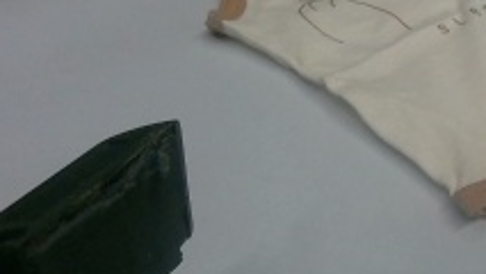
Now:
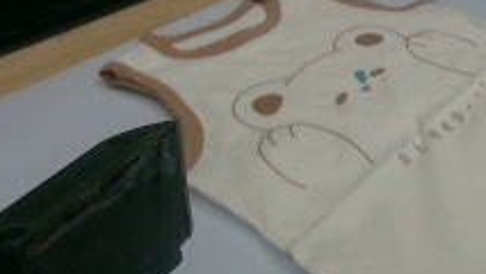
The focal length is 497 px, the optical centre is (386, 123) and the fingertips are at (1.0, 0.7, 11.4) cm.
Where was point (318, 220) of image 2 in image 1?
[353, 63]
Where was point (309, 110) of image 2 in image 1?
out of view
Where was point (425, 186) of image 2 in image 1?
[462, 48]
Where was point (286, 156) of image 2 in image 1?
[325, 19]
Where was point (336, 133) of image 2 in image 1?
[375, 7]
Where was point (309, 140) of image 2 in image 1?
[348, 10]
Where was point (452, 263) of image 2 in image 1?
out of view
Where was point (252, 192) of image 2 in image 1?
[290, 39]
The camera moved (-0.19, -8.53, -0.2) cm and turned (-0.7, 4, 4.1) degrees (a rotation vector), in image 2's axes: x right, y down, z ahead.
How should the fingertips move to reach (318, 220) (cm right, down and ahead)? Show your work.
In image 1: (353, 63)
Lens distortion: small
Corrected for the turn = (353, 63) rotated by (0.7, -4, -4.1) degrees = (313, 60)
Shift in y = 60 - 220 = -160 px
Pixels from centre = 60 - 123 = -63 px
Depth = (focal length · move down - pixels from centre · move ahead) / shift = (497 · (-8.53) - (-63) · (-0.2)) / (-160) = (-4239.41 - 12.6) / (-160) = -4252.01 / (-160) = 26.6 cm
Right of the camera = (x - centre x) · depth / focal length = (318 - 386) · 26.6 / 497 = -3.6 cm
Down from the camera = (y - centre y) · depth / focal length = (220 - 123) · 26.6 / 497 = 5.2 cm
From the fingertips = (right, down, depth) - fingertips = (-3.6, 5.2, 26.6) - (1.0, 0.7, 11.4) = (-4.6, 4.5, 15.2) cm
Is that point where the fingertips would close? no
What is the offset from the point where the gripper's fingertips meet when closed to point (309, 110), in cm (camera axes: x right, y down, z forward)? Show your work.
In image 1: out of view, so can't triangulate
Depth ≈ 34.0 cm
Right of the camera = (x - centre x) · depth / focal length = (309 - 386) · 34.0 / 497 = -5.3 cm
Down from the camera = (y - centre y) · depth / focal length = (110 - 123) · 34.0 / 497 = -0.9 cm
From the fingertips = (right, down, depth) - fingertips = (-5.3, -0.9, 34.0) - (1.0, 0.7, 11.4) = (-6.3, -1.6, 22.6) cm
Is that point where the fingertips would close? no
